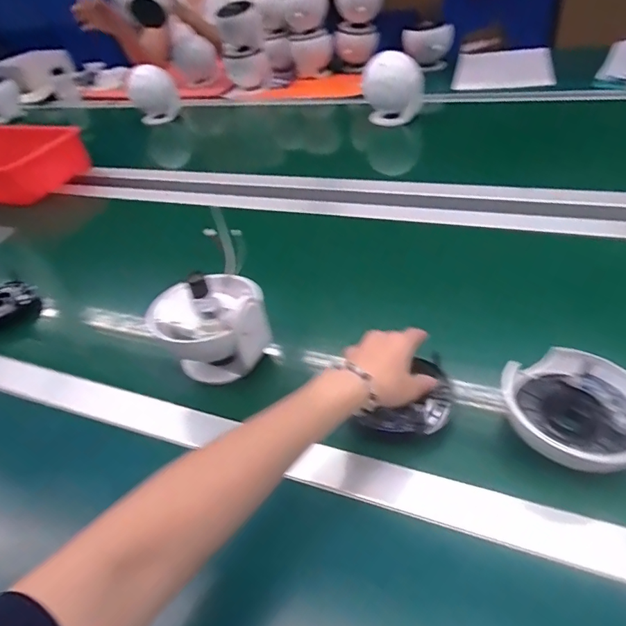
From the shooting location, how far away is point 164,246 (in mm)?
1300

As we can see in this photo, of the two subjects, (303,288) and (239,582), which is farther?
(303,288)

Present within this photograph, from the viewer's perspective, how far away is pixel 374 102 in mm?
998

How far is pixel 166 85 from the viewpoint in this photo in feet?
3.82

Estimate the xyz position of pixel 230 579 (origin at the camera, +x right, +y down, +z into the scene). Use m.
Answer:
(-0.065, 0.211, 0.373)

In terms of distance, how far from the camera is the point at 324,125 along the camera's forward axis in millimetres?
1502

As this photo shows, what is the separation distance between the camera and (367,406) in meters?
0.37

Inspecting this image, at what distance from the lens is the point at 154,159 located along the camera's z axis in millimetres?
1352

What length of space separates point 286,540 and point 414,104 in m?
0.90

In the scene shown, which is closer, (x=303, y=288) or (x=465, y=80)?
(x=303, y=288)

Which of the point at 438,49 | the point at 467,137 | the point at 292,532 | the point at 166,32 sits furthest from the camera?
the point at 166,32

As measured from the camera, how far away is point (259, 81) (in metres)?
1.29

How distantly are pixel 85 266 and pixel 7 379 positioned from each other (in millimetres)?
694

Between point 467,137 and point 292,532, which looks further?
point 467,137

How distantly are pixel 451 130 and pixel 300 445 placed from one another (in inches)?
35.43

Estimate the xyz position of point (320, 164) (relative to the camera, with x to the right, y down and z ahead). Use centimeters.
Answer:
(2.6, -49.3, 156.0)

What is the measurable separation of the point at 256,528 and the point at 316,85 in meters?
1.27

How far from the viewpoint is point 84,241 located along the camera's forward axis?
1156 mm

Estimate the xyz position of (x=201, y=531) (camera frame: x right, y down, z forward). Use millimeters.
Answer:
(-69, 135, 293)

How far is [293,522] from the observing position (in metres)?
0.39

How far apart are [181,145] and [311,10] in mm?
513

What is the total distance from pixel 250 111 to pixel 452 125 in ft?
2.03

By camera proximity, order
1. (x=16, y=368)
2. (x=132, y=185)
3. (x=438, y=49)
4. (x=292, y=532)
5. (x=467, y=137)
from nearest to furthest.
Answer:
(x=292, y=532), (x=16, y=368), (x=132, y=185), (x=467, y=137), (x=438, y=49)
